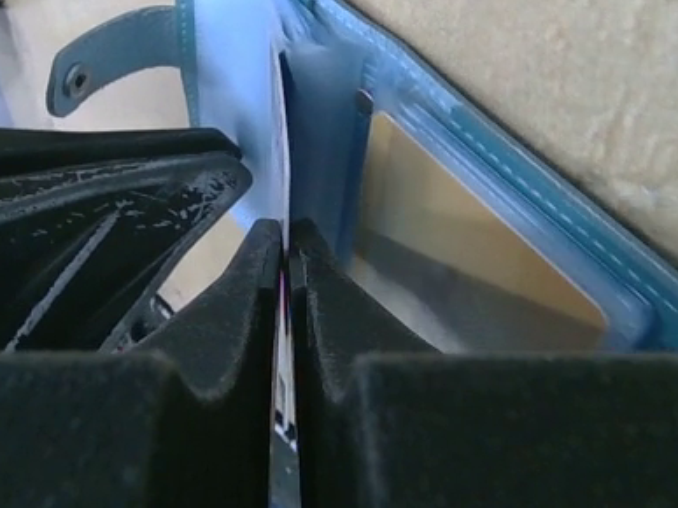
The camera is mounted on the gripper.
Operator: How far must I push the gripper forward so the fingertips line up with the blue card holder at x=275, y=58 (centimetres)?
Robot: 2.7 centimeters
Operator: Can you confirm the jaws are lined up with the blue card holder at x=275, y=58 to within 1.2 centimeters?
Robot: No
